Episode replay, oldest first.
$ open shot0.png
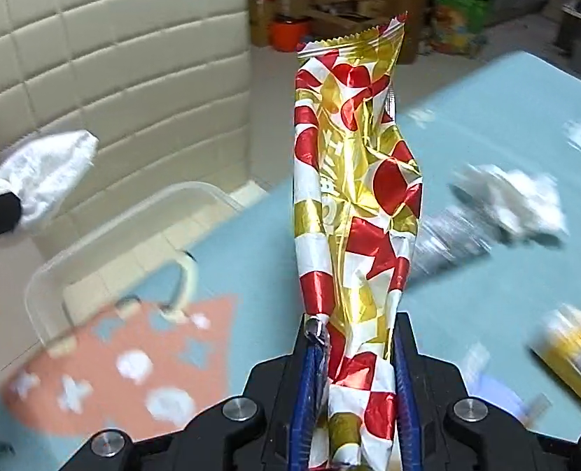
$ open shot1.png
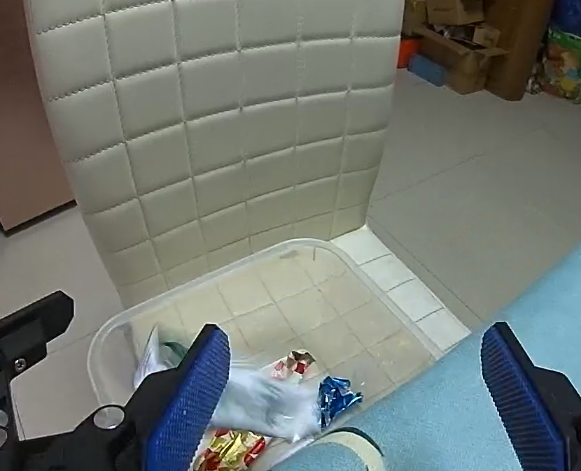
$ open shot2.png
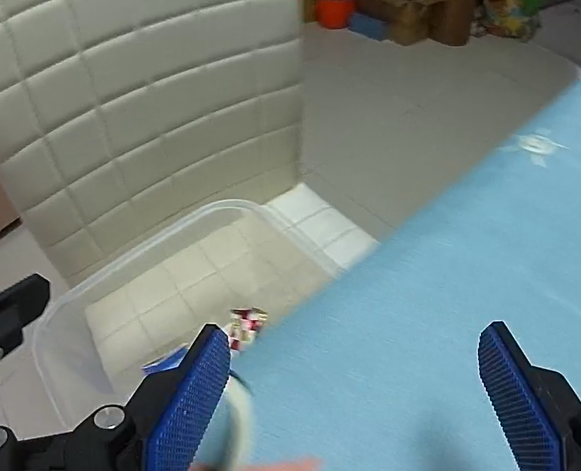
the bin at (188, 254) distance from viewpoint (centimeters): 46.0
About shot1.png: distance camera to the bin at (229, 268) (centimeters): 41.5
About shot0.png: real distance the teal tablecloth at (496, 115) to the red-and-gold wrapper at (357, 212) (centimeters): 32.0
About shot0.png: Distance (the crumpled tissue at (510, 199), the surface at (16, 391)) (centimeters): 31.3
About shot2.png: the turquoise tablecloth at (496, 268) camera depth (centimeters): 19.5
